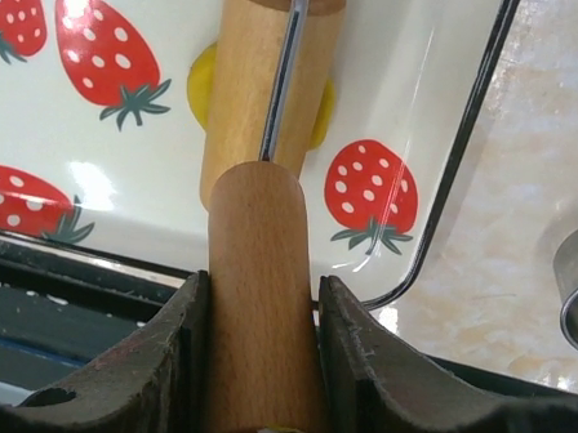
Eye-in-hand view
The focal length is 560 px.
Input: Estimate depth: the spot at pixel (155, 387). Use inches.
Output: Around 3.2 in.
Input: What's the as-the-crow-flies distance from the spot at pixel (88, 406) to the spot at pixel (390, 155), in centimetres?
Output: Around 20.1 cm.
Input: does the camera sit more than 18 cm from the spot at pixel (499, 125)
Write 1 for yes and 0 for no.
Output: 1
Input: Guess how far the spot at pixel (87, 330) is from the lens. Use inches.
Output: Around 15.0 in.
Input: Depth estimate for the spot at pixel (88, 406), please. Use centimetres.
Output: Around 6.7 cm.
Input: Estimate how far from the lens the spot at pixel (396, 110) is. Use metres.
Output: Around 0.235 m.
